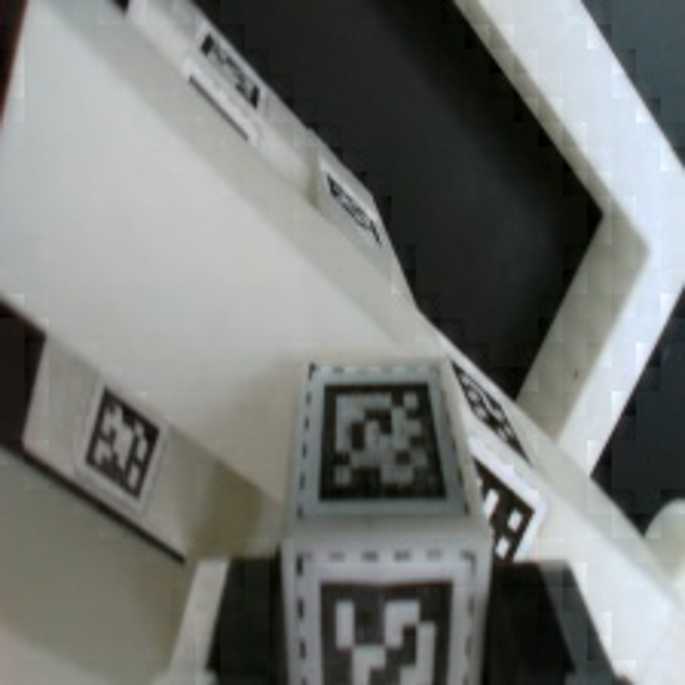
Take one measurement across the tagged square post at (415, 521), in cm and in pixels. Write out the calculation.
Physical size: about 2.7 cm
Opposite edges: (295, 521), (484, 521)
Size in the image = 484 - 295 = 189 px
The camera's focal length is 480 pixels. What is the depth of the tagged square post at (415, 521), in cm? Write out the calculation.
Distance from the camera = focal length * physical size / size in the image = 480 * 2.7 / 189 = 6.9 cm
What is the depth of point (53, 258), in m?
0.087
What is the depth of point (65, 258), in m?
0.087
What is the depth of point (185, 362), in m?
0.095
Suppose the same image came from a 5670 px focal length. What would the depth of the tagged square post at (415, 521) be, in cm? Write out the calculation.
Distance from the camera = focal length * physical size / size in the image = 5670 * 2.7 / 189 = 81.0 cm
